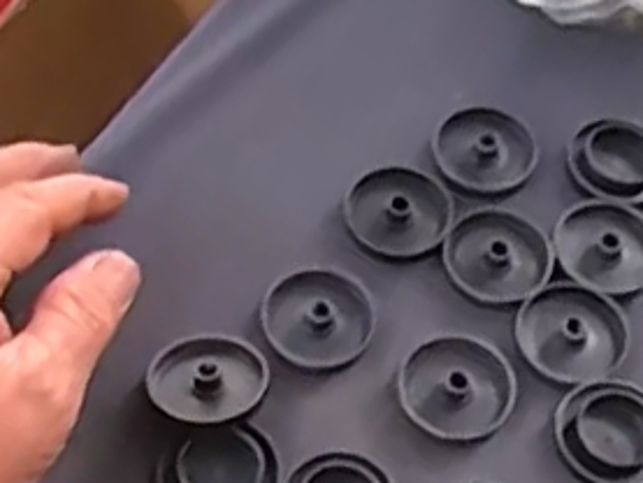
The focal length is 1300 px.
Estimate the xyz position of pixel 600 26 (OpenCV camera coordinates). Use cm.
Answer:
(9.7, -7.4, 45.8)

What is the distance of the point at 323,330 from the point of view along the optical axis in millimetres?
387

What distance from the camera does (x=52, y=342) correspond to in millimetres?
330

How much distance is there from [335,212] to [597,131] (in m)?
0.093

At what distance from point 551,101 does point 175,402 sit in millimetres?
166

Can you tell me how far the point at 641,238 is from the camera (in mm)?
414

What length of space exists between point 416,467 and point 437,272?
0.068 metres

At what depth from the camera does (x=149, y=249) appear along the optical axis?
40.0 centimetres

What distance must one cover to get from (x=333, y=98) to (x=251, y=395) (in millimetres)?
119

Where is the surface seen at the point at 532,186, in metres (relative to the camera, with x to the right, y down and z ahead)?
(0.068, -0.017, 0.423)

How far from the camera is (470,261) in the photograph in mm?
407

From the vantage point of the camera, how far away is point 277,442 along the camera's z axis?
1.200 ft

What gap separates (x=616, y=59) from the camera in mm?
451

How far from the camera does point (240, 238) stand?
0.406 metres

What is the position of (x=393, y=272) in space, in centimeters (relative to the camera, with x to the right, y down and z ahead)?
(2.2, 1.0, 40.4)

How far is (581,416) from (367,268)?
80mm

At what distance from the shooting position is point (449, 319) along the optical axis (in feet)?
1.291
